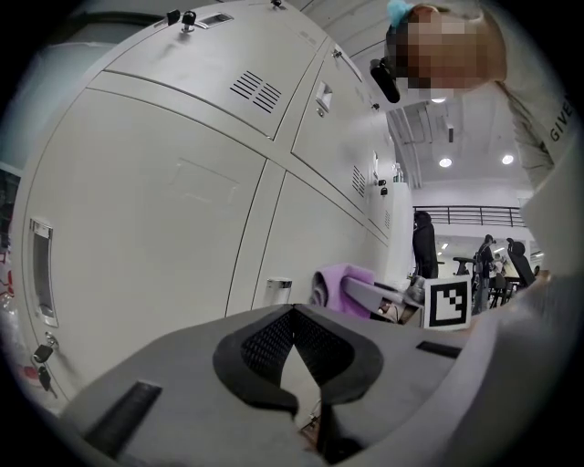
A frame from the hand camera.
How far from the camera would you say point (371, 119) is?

43.7 cm

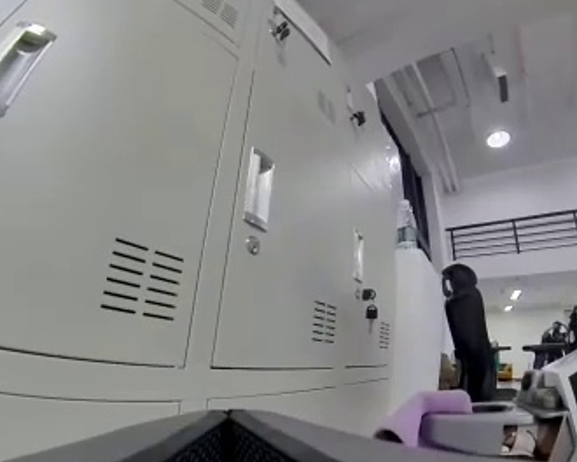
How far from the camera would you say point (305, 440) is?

7.0 cm

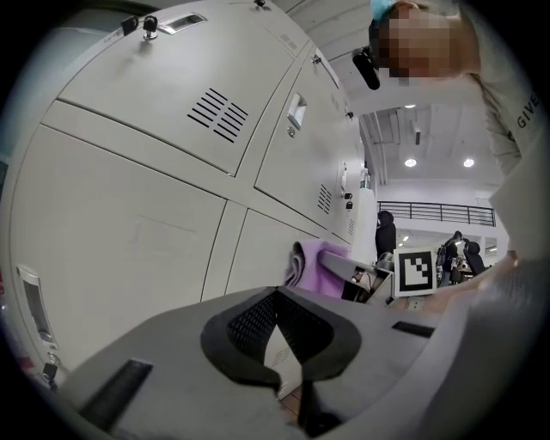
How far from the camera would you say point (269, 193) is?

19.9 cm

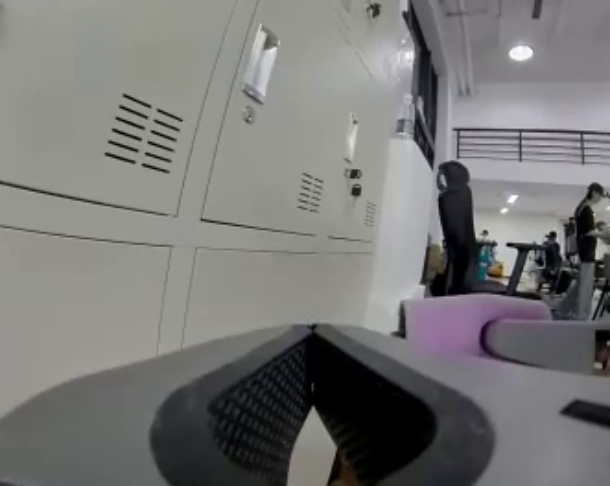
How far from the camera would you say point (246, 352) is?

8.9 cm

